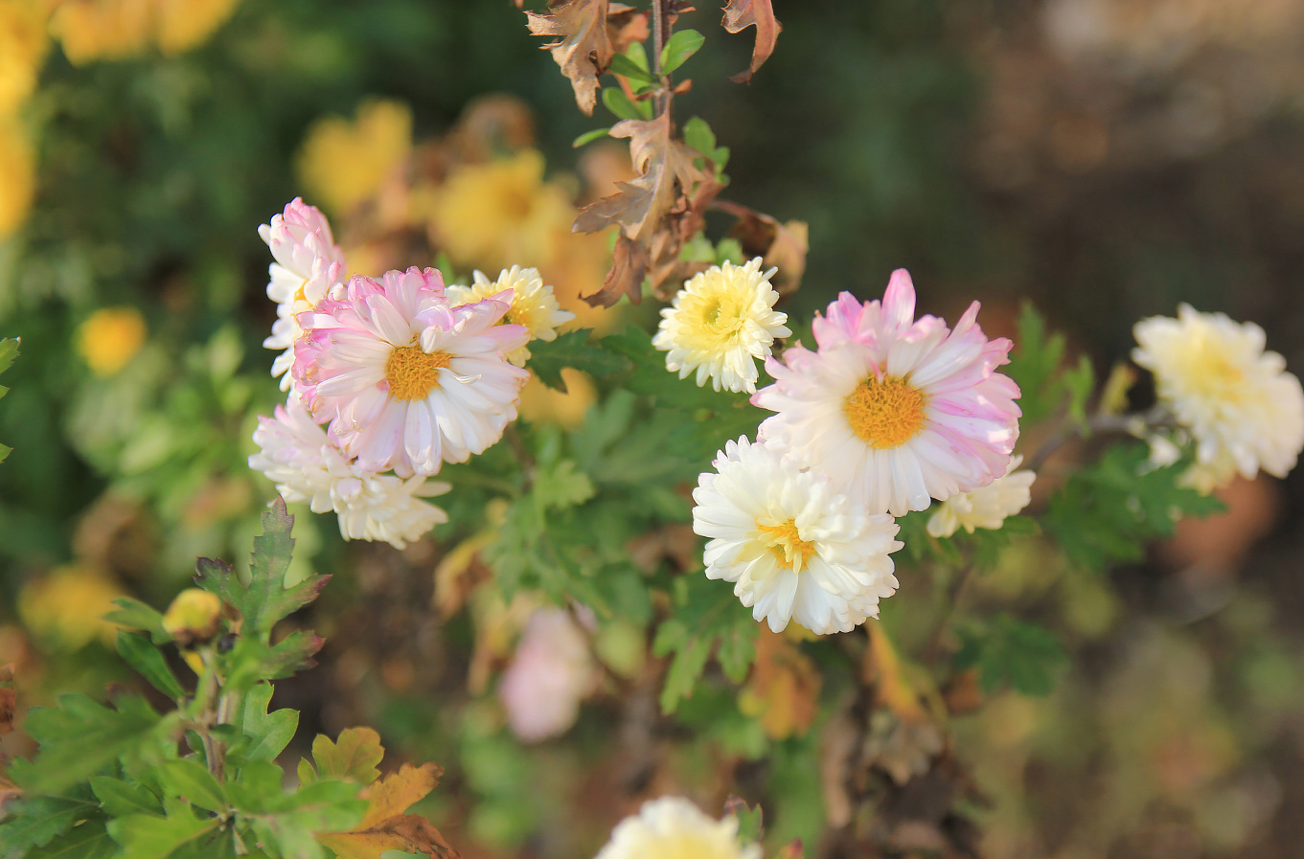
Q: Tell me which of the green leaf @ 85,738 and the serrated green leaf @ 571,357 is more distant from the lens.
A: Ranking the green leaf @ 85,738 and the serrated green leaf @ 571,357 by depth, the farther comes out as the serrated green leaf.
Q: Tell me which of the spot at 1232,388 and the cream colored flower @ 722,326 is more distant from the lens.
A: Ranking the spot at 1232,388 and the cream colored flower @ 722,326 by depth, the farther comes out as the spot at 1232,388.
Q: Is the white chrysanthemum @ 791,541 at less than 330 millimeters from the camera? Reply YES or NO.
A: YES
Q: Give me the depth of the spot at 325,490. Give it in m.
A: In this image, the depth of the spot at 325,490 is roughly 0.239 meters.
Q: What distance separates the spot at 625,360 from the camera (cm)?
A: The spot at 625,360 lies at roughly 25.8 centimeters from the camera.
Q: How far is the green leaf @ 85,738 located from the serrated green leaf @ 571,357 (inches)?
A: A straight line from the green leaf @ 85,738 to the serrated green leaf @ 571,357 would be 5.1 inches long.
